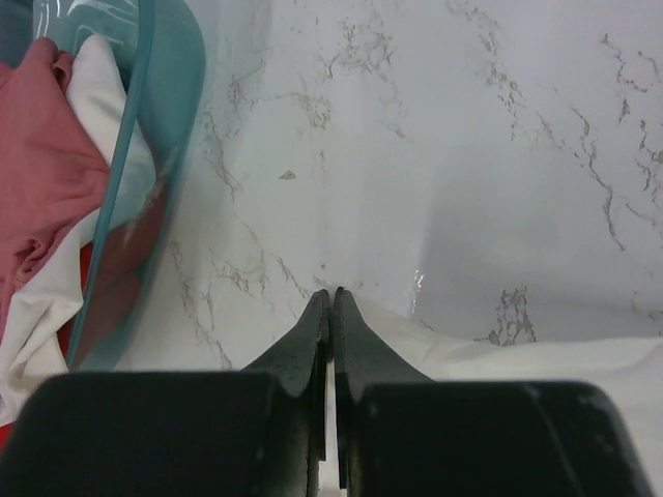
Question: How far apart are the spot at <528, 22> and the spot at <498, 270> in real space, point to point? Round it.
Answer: about 12 cm

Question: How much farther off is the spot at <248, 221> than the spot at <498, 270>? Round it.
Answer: about 7 cm

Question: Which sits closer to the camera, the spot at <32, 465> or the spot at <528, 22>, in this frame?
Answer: the spot at <32, 465>

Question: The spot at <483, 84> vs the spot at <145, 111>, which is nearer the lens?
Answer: the spot at <483, 84>

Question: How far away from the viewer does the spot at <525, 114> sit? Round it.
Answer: about 20 cm

